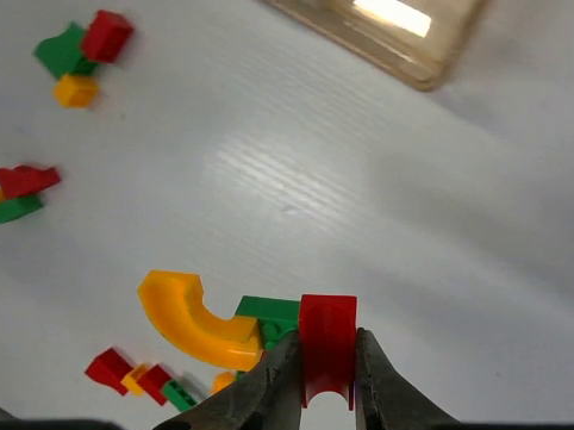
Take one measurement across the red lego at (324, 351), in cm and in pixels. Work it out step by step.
True size ~ 1.4 cm
Endpoints: (302, 351), (354, 353)
Size in pixels = sqrt((354 - 302)**2 + (353 - 351)**2) = 52 px
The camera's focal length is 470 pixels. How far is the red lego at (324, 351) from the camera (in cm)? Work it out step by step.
Distance = focal length * true size / size in pixels = 470 * 1.4 / 52 = 12.7 cm
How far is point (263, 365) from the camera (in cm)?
11.1
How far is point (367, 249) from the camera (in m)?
0.25
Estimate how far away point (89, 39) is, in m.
0.23
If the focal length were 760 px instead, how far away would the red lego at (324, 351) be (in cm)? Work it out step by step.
Distance = focal length * true size / size in pixels = 760 * 1.4 / 52 = 20.5 cm
